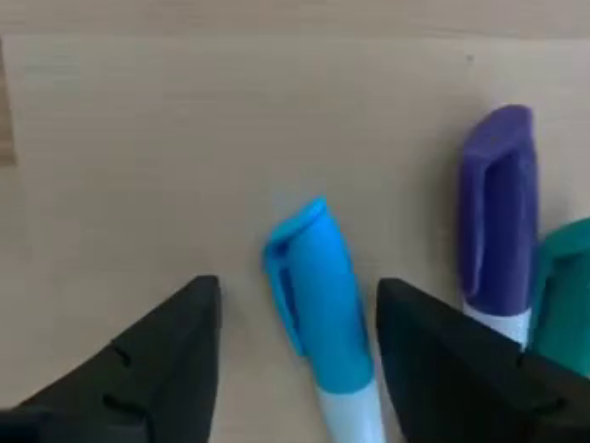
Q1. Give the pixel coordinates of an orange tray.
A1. I don't see an orange tray.

